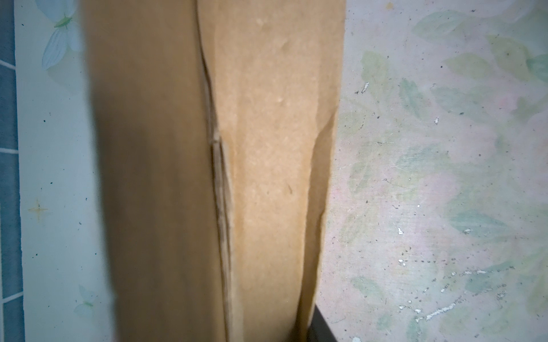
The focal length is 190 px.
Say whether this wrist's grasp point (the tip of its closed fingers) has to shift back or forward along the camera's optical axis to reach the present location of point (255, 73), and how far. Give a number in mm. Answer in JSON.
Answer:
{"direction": "back", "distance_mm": 35}

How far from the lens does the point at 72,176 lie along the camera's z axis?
27.6 centimetres

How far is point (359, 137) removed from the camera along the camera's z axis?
0.698 feet

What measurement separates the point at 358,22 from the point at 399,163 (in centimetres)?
15.2

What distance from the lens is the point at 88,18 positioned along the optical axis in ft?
0.87

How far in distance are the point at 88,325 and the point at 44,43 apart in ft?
1.28

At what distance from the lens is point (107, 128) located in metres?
0.27

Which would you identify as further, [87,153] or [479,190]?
[87,153]

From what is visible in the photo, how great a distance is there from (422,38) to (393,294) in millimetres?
258

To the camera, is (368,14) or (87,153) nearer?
(368,14)

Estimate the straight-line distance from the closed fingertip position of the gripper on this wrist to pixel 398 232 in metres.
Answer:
0.18

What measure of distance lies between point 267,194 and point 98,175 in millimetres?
314

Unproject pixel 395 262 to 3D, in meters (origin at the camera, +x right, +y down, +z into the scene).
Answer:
(0.142, 0.078, 0.210)

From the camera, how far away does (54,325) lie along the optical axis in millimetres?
287

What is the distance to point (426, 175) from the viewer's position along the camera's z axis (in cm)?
20.4

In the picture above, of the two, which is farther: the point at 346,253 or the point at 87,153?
the point at 87,153

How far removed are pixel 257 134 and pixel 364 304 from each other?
0.777ft

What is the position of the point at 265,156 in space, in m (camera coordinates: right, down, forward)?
(-0.001, -0.009, 0.062)

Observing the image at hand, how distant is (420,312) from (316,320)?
0.22m

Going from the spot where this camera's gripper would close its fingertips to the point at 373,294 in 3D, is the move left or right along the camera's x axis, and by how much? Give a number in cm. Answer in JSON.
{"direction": "right", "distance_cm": 12.1}

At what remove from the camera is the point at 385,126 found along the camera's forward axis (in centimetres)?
20.9

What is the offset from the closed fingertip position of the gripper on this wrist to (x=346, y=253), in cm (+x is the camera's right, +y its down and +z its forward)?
(9.2, 2.0, 12.4)

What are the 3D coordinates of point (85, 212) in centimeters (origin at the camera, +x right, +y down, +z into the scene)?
(-25.8, 3.3, 27.4)

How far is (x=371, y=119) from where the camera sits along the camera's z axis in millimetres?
211

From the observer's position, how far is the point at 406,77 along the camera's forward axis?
0.672 ft
